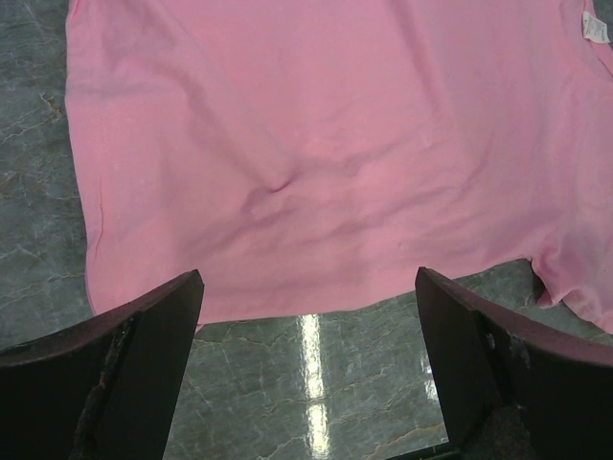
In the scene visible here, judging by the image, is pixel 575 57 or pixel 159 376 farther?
pixel 575 57

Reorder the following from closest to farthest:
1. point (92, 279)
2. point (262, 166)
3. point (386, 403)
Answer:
point (92, 279) → point (262, 166) → point (386, 403)

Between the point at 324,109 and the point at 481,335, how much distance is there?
28.1cm

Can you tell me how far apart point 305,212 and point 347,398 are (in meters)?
0.165

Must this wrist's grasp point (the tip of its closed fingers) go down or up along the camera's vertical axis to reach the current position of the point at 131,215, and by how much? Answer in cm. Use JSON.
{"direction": "up", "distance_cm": 3.1}

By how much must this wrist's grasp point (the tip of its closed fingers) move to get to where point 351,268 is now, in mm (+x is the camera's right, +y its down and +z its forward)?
(36, 14, 176)

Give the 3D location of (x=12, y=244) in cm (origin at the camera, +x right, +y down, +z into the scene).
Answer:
(-20.7, 0.9, 25.7)

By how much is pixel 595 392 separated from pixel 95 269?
0.963ft

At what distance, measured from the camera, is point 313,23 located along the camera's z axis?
33.9cm

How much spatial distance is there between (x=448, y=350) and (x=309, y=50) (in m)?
0.302

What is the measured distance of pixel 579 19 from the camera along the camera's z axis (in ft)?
1.476

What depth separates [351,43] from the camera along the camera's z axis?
0.349 meters

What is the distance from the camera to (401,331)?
0.346m

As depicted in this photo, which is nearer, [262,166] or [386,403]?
[262,166]

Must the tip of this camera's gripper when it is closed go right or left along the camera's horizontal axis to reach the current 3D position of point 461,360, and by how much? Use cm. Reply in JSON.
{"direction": "right", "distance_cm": 4.3}

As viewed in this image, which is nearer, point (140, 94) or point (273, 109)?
point (140, 94)

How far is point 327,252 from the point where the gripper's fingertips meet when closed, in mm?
171

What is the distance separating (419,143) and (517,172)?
125mm

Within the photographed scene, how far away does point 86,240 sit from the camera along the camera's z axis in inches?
10.63

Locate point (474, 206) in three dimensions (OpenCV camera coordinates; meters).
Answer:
(0.164, -0.025, 0.376)

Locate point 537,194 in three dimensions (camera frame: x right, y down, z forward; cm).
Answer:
(24.6, -4.1, 40.5)

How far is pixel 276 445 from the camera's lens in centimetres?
30.3

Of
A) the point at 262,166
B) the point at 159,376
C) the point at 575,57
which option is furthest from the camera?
the point at 575,57

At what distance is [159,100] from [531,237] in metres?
0.383

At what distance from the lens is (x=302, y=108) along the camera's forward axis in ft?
1.082

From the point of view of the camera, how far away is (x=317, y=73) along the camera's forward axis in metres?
0.336

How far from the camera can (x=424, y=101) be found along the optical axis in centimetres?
36.9
